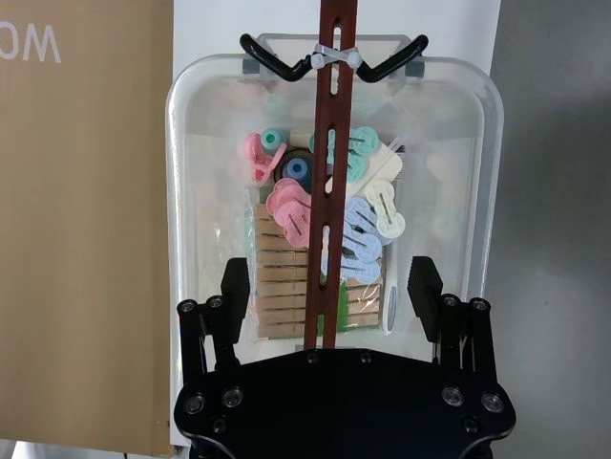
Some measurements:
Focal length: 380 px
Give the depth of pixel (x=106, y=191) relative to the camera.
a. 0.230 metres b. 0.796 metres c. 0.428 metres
c
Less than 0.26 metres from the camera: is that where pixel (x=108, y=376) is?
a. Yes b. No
b
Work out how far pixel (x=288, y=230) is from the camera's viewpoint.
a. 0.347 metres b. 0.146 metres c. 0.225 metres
a
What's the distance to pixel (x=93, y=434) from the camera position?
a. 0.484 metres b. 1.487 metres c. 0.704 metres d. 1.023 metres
a
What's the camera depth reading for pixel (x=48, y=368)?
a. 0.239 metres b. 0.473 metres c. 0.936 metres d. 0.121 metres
b
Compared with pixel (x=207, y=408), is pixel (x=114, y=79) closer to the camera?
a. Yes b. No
b
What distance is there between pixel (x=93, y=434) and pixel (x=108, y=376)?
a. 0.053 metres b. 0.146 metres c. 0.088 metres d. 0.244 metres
c
